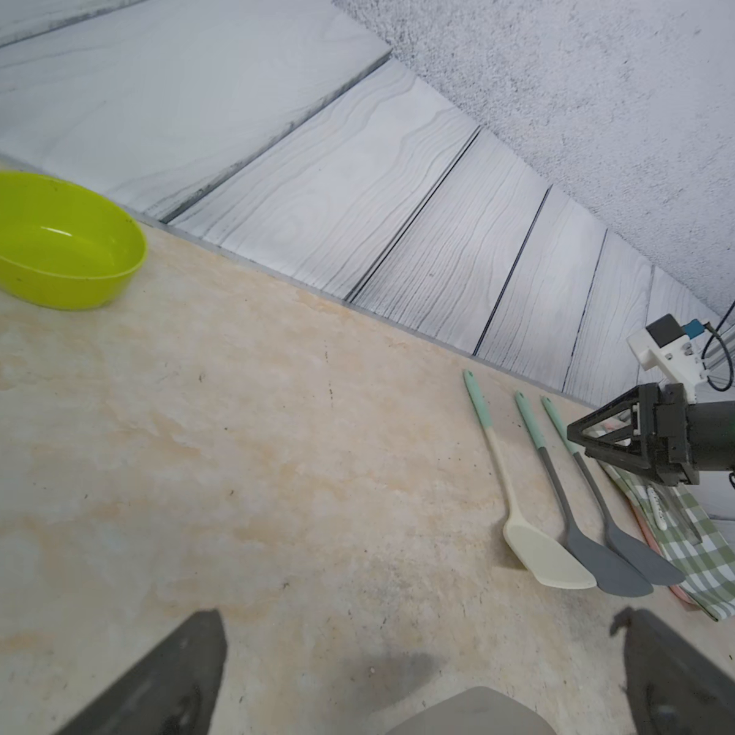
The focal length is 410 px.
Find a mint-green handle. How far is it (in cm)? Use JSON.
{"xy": [471, 381], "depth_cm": 60.1}
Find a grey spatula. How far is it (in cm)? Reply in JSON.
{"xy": [618, 577], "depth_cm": 46.1}
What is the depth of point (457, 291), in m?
0.59
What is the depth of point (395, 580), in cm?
34.1
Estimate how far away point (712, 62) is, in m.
0.46
